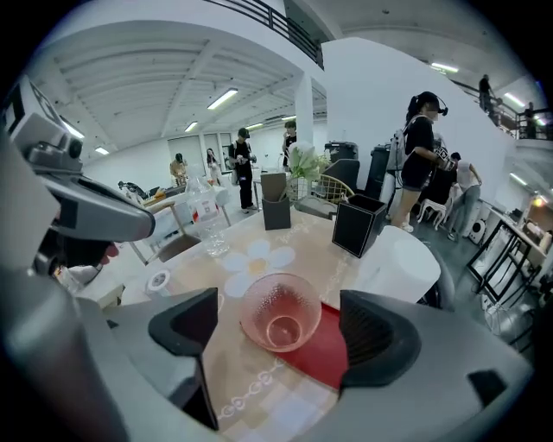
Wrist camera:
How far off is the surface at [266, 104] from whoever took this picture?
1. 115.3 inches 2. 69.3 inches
1
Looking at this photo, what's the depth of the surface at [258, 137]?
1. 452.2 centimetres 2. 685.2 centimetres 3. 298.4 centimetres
1
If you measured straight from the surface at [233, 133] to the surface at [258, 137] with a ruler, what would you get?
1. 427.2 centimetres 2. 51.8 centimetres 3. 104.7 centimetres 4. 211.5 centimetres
3
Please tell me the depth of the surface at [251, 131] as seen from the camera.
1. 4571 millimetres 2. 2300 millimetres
1
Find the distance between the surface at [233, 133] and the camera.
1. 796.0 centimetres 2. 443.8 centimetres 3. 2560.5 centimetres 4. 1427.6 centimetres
2
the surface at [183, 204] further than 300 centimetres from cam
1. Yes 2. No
2
